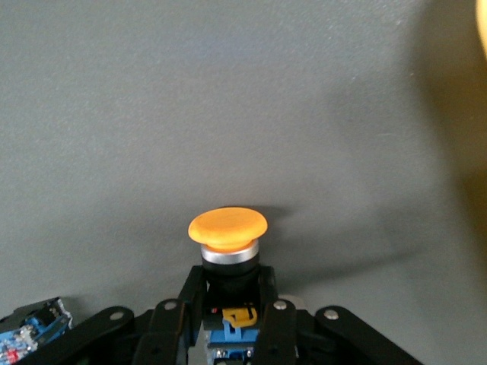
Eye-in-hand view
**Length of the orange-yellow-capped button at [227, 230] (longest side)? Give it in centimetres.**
I'd put the orange-yellow-capped button at [227, 230] at 3.8cm.

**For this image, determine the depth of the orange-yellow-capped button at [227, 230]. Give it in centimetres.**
It's 14.0cm away.

